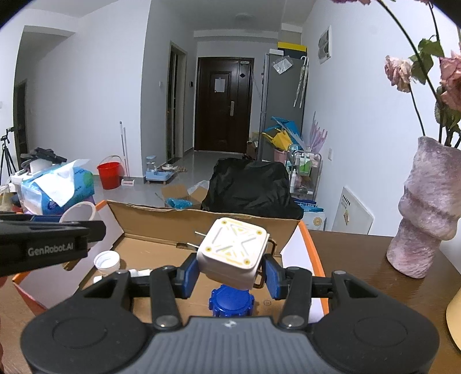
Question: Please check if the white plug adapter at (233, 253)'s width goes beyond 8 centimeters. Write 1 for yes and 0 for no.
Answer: 0

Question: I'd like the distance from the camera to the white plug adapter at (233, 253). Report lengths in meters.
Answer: 0.128

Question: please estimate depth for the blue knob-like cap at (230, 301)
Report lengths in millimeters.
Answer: 227

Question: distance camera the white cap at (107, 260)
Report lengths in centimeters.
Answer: 26.8

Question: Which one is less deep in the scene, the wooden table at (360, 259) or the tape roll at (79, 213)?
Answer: tape roll

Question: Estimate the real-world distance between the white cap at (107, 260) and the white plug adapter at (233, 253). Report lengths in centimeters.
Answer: 23.4

